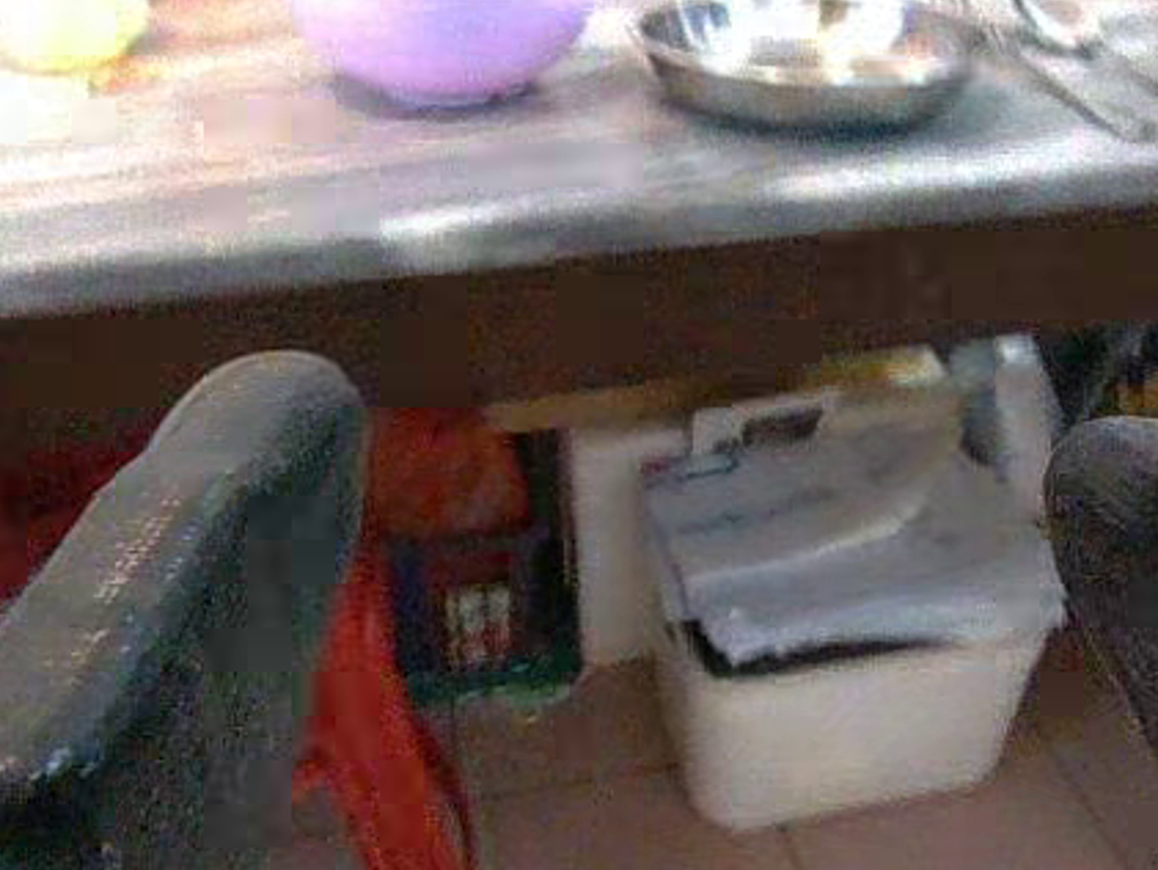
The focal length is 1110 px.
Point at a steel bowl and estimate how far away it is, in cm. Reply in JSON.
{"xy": [892, 81], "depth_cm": 43.6}
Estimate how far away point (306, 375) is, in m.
0.092
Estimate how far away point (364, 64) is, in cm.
47.4
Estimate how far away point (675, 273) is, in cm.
42.1
